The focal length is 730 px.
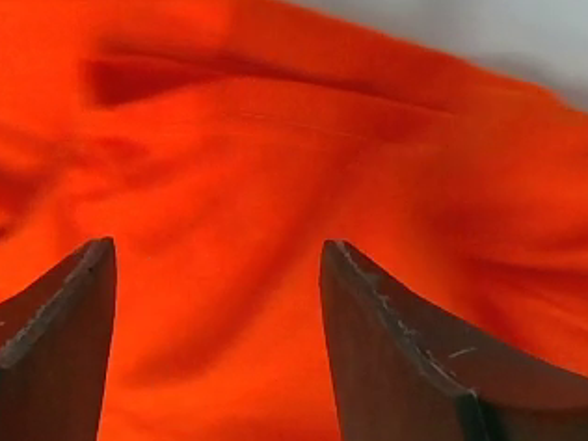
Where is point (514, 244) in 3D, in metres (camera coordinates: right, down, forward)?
(0.064, 0.007, 0.225)

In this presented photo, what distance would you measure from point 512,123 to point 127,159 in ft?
0.381

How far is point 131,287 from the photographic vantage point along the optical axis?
248 millimetres

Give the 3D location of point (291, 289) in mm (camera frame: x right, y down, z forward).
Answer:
(-2, 23, 240)

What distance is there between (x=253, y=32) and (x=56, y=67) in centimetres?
6.4

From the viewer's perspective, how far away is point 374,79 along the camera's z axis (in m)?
0.209

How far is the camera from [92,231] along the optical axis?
242mm

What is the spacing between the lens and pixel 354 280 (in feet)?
0.402

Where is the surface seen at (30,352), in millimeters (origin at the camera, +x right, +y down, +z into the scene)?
(-31, 16, 84)

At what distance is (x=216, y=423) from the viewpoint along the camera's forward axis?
0.882 ft

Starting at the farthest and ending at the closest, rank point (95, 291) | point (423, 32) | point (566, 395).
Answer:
point (423, 32) > point (95, 291) > point (566, 395)

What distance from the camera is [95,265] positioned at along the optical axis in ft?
0.402

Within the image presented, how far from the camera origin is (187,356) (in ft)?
0.846

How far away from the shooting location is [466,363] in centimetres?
8.5

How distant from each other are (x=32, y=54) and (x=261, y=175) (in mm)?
81

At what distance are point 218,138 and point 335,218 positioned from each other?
0.044 meters

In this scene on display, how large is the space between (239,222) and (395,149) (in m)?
0.054

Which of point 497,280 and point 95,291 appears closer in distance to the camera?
point 95,291

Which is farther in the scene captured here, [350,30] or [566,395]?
[350,30]

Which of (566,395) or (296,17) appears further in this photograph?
(296,17)

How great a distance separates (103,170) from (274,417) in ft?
0.346

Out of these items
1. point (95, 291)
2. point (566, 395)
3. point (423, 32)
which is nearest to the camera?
point (566, 395)

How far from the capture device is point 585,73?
20.1 cm
